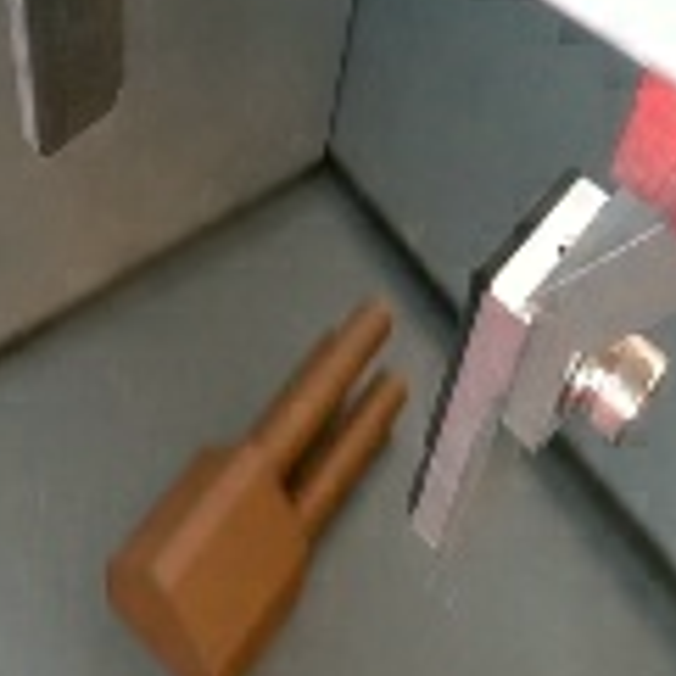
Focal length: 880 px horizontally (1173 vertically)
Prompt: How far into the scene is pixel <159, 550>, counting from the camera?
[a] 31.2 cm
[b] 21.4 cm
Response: [b] 21.4 cm

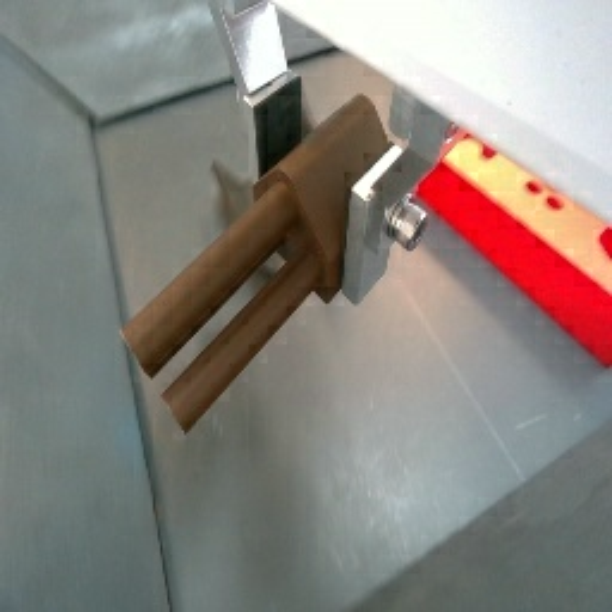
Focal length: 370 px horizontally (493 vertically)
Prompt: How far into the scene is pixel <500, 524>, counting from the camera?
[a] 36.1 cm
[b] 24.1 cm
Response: [b] 24.1 cm

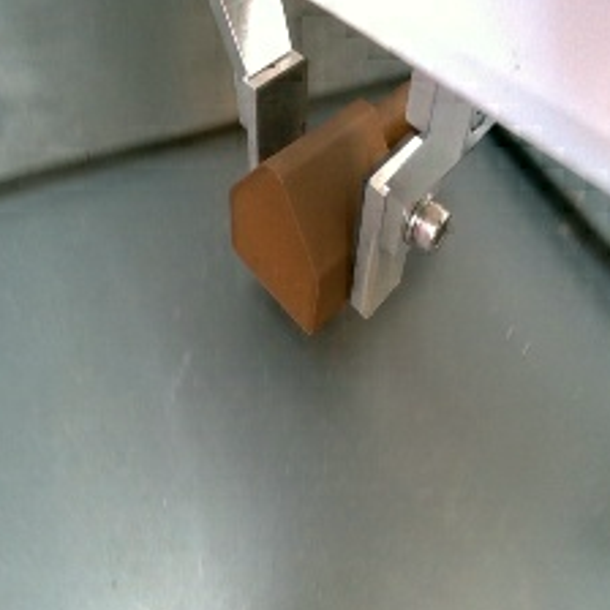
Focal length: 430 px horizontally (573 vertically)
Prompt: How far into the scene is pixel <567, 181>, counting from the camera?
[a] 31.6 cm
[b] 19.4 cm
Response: [b] 19.4 cm

